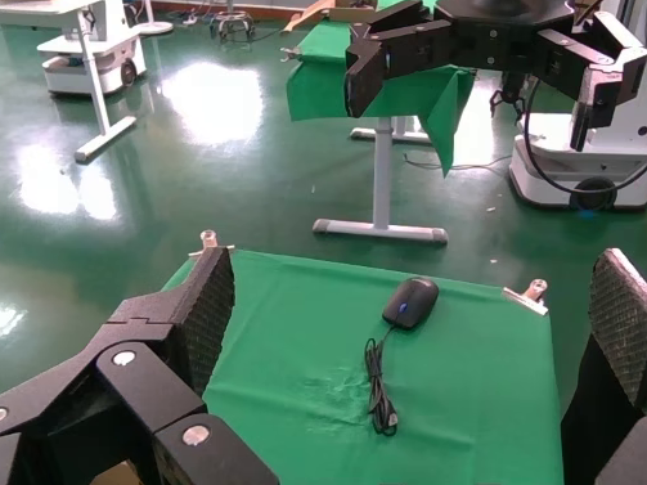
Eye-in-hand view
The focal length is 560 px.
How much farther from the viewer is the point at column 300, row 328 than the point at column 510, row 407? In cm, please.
Approximately 12.3 centimeters
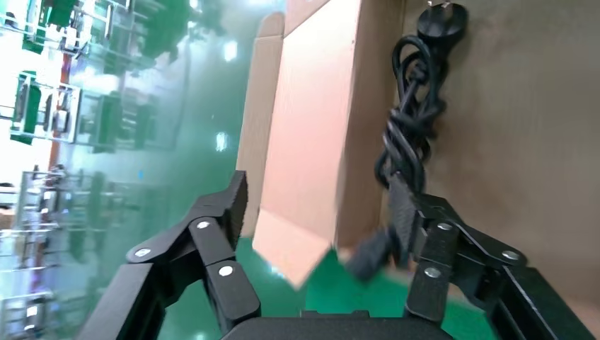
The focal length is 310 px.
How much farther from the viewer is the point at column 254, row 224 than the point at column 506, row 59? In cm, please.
Approximately 18.7 centimeters
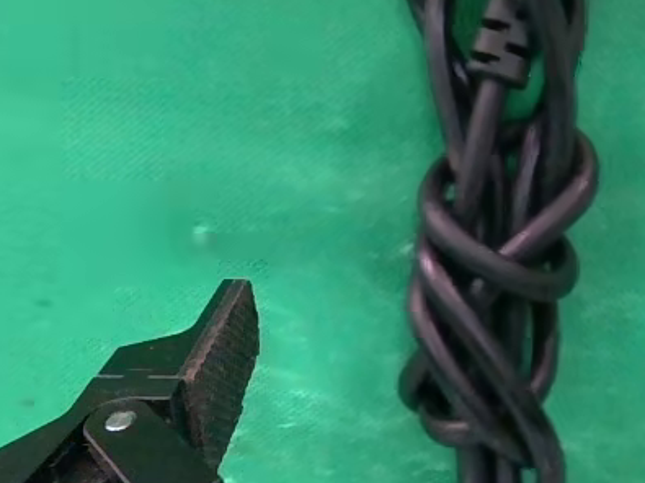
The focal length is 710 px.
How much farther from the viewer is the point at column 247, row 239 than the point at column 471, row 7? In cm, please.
Approximately 2.6 centimeters
